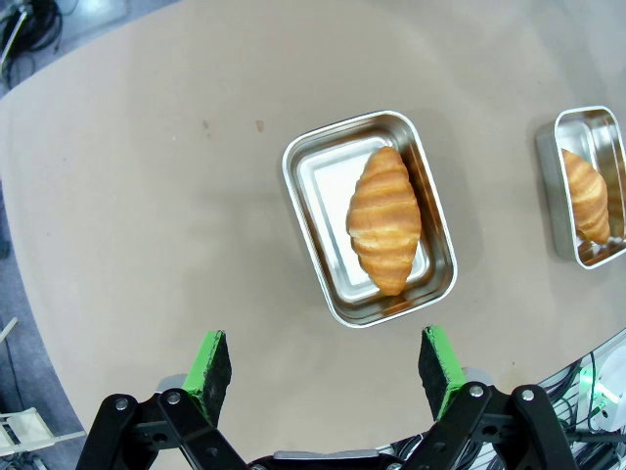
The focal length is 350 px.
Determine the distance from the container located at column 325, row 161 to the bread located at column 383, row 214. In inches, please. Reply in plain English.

3.3 in

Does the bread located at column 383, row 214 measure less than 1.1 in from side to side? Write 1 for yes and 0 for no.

0

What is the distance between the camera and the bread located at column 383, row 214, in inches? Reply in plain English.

Maybe 12.7 in.

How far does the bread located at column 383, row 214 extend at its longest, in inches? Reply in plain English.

Estimated 5.0 in.

